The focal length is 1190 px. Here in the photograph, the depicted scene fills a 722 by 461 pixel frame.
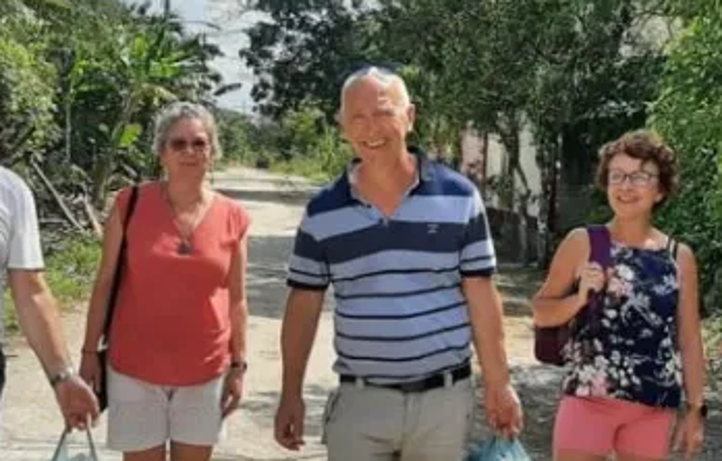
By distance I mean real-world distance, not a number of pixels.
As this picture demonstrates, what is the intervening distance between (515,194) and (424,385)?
19.9m

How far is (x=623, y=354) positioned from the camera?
3.53 metres

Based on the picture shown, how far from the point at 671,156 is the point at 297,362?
4.30ft

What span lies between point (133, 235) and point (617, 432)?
1578mm

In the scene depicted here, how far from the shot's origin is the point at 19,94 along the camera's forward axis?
15.1 meters

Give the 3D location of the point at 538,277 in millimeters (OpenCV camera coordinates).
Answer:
(2658, 697, 17965)

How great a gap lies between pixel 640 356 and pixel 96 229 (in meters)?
15.2

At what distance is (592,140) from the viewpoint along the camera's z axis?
1889cm

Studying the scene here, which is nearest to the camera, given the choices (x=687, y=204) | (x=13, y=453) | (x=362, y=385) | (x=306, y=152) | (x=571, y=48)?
(x=362, y=385)

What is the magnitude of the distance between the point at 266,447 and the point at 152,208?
3193 mm

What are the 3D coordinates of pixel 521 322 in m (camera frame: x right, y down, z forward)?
(1.69, 0.97, 12.57)

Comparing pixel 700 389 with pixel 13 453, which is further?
pixel 13 453

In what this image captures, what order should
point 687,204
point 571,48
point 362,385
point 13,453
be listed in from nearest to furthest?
point 362,385 < point 13,453 < point 687,204 < point 571,48

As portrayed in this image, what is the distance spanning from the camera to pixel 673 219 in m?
14.0

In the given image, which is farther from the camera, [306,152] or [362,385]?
[306,152]

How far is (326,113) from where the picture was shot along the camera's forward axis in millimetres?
37958

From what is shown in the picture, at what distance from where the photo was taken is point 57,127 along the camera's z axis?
1758 cm

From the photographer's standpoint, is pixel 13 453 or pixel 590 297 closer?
pixel 590 297

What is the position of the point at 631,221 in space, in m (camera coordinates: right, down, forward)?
(0.82, -0.03, 3.65)

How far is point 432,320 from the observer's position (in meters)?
3.21

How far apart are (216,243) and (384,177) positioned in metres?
0.72

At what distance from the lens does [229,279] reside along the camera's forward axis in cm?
377

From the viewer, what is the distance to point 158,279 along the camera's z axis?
361 centimetres
